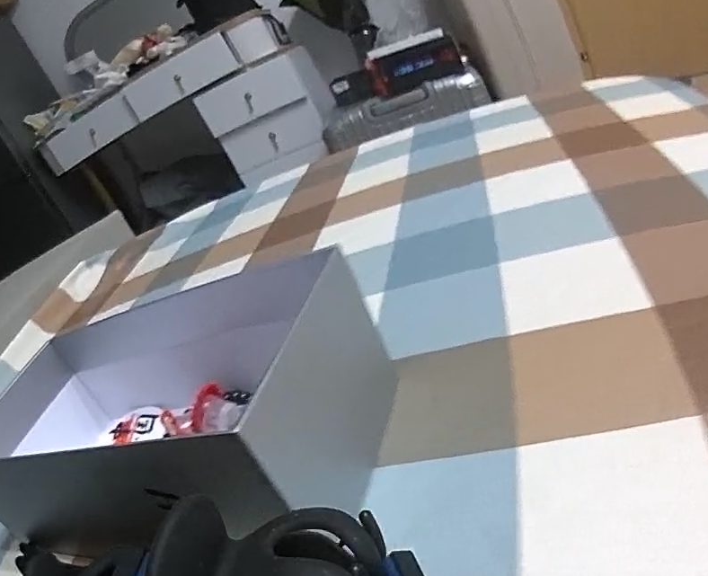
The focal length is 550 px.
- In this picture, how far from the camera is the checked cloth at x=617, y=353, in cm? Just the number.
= 19.2
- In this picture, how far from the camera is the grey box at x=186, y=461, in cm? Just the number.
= 13.6
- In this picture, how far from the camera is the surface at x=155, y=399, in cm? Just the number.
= 27.6
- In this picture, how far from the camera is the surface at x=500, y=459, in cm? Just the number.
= 17.1
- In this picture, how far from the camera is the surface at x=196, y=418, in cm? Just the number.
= 21.5
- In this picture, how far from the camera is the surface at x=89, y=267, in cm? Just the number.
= 62.8
